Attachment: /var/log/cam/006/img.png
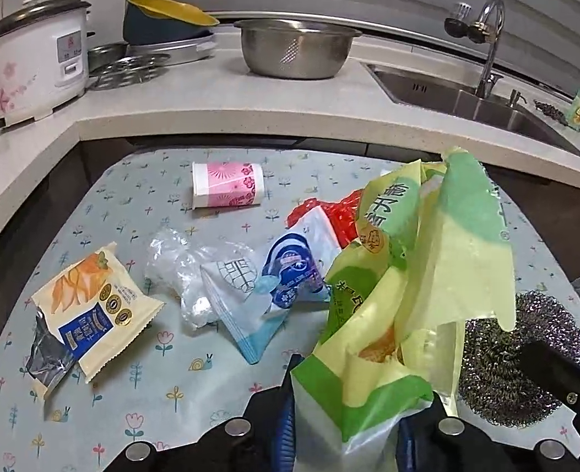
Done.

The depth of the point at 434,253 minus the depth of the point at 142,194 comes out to -34.5 cm.
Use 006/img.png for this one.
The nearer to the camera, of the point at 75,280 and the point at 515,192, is the point at 75,280.
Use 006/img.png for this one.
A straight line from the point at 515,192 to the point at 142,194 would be 67.0 cm long.
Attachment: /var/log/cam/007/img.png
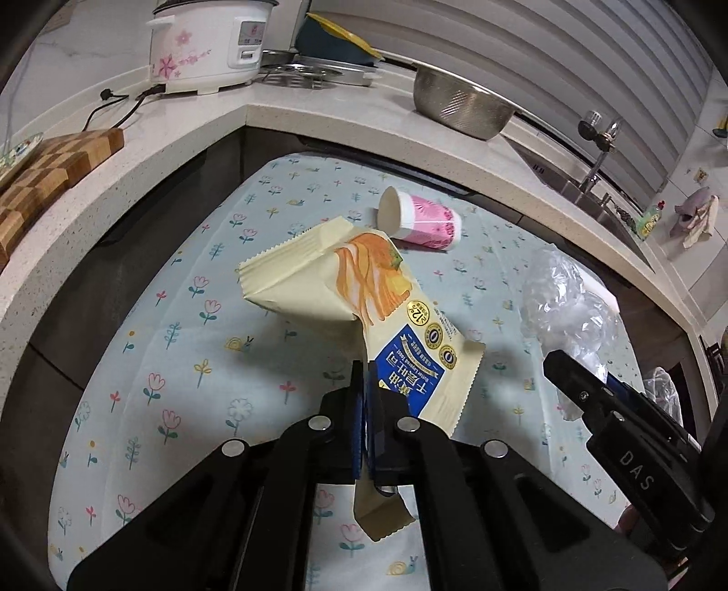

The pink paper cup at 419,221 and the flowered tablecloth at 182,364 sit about 24.6 cm from each other.
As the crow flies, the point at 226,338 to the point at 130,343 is 8.5 cm.
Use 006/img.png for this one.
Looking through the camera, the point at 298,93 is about 56.6 cm away.
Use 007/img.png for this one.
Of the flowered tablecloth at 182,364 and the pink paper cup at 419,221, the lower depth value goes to the flowered tablecloth.
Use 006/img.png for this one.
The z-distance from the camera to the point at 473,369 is 15.0 cm.
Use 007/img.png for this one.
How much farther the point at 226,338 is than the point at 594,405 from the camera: 9.7 cm.
